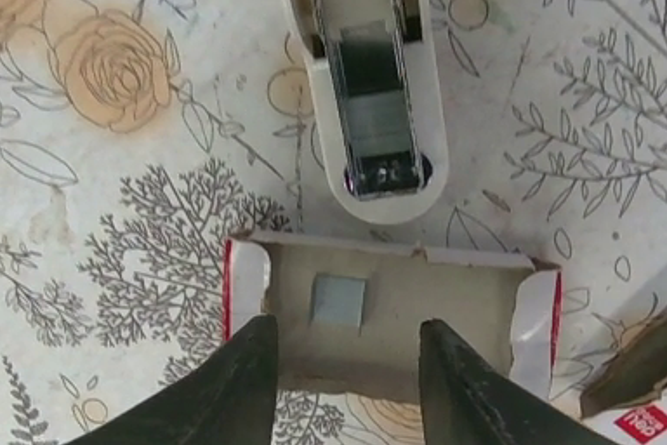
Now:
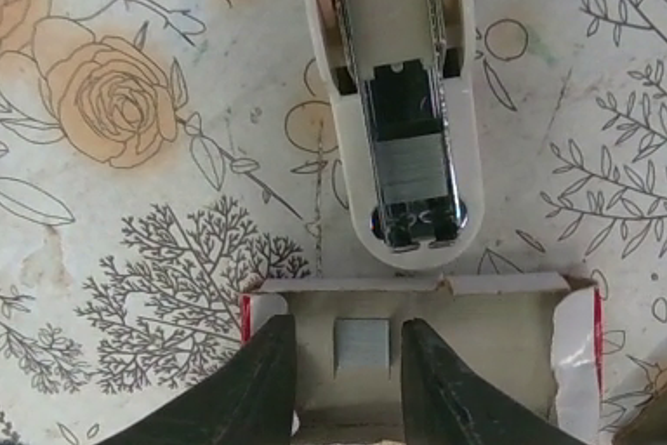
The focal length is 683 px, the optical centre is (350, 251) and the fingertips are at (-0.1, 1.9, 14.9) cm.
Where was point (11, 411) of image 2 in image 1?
[18, 362]
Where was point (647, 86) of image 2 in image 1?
[600, 52]
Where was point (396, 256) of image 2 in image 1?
[366, 206]
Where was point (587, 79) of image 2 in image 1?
[545, 46]
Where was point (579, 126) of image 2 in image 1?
[538, 90]
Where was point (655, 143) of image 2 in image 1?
[611, 106]
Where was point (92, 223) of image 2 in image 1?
[94, 183]
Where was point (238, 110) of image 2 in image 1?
[226, 77]
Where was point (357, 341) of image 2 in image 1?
[333, 297]
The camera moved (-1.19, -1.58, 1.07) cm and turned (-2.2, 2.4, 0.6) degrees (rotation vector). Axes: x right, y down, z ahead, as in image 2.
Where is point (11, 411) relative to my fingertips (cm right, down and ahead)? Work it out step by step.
In image 1: (18, 362)
Lens distortion: small
Corrected for the turn = (18, 362) rotated by (2.2, -2.4, -0.6) degrees = (-15, 341)
Disparity in y = 341 − 411 = -70 px
Pixels from centre = 341 − 251 = 90 px
Depth = (focal length × move down − pixels from centre × move ahead) / disparity = (683 × (-1.58) − 90 × 1.07) / (-70) = (-1079.14 − 96.3) / (-70) = -1175.44 / (-70) = 16.8 cm
Right of the camera = (x − centre x) × depth / focal length = (11 − 350) × 16.8 / 683 = -8.3 cm
Down from the camera = (y − centre y) × depth / focal length = (411 − 251) × 16.8 / 683 = 3.9 cm
Offset = (right, down, depth) − fingertips = (-8.3, 3.9, 16.8) − (-0.1, 1.9, 14.9) = (-8.2, 2.0, 1.9) cm
Between the fingers? no
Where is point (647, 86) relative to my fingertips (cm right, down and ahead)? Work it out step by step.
In image 1: (600, 52)
Lens distortion: small
Corrected for the turn = (600, 52) rotated by (2.2, -2.4, -0.6) degrees = (569, 24)
Disparity in x = 569 − 647 = -78 px
Pixels from centre = 569 − 350 = 219 px
Depth = (focal length × move right − pixels from centre × move ahead) / disparity = (683 × (-1.19) − 219 × 1.07) / (-78) = (-812.77 − 234.33) / (-78) = -1047.1 / (-78) = 13.4 cm
Right of the camera = (x − centre x) × depth / focal length = (647 − 350) × 13.4 / 683 = 5.8 cm
Down from the camera = (y − centre y) × depth / focal length = (86 − 251) × 13.4 / 683 = -3.2 cm
Offset = (right, down, depth) − fingertips = (5.8, -3.2, 13.4) − (-0.1, 1.9, 14.9) = (5.9, -5.1, -1.5) cm
Between the fingers? no
